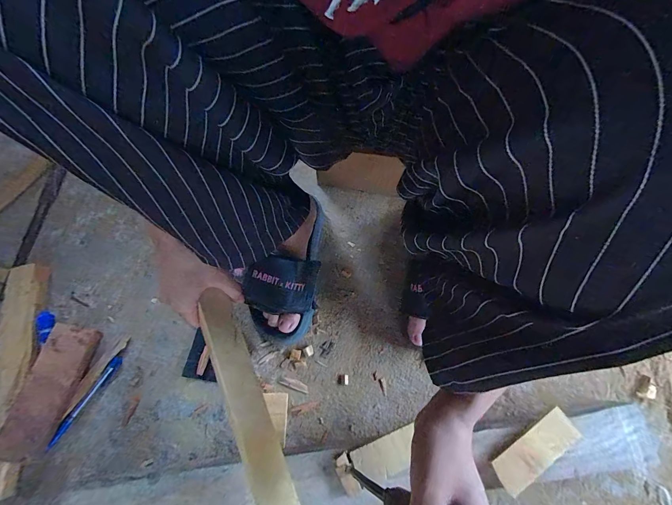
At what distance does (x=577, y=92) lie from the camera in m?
0.156

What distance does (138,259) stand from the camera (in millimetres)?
564

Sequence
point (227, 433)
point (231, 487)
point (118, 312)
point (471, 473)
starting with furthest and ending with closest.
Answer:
1. point (118, 312)
2. point (227, 433)
3. point (231, 487)
4. point (471, 473)

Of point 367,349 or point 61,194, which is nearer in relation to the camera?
point 367,349

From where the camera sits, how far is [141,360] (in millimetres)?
495

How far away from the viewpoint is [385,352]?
1.635 ft

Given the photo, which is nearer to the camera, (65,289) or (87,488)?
(87,488)

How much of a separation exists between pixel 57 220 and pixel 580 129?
77.4 cm

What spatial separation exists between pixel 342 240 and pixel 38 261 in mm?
532

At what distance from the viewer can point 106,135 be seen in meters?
0.170

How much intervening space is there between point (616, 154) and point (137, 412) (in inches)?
23.69

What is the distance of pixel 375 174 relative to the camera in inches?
23.81

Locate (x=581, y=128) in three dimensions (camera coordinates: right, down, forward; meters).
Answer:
(0.122, -0.061, 0.157)

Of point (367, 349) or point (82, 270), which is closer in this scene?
point (367, 349)

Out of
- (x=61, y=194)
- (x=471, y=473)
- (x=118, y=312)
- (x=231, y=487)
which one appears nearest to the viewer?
(x=471, y=473)

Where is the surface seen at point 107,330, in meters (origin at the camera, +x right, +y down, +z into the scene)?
(-0.365, 0.125, 0.508)

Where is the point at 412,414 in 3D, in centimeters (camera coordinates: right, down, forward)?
(11.1, 23.6, 46.3)

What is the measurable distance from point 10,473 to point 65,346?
6.62 inches

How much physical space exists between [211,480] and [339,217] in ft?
1.399

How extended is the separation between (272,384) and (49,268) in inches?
17.17

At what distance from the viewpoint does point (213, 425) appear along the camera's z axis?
18.17 inches

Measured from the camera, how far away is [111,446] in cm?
45.5

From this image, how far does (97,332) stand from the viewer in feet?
1.650
